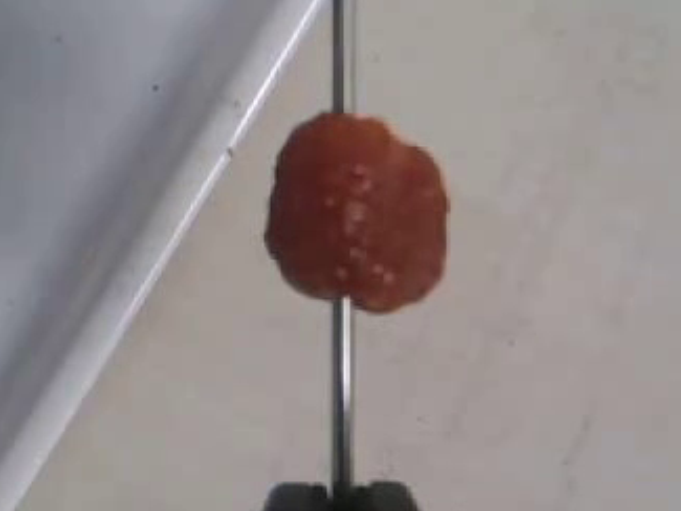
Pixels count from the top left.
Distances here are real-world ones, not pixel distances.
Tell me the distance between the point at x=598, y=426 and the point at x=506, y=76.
61 millimeters
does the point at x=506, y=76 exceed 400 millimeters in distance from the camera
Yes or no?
no
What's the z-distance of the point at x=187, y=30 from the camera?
192 millimeters
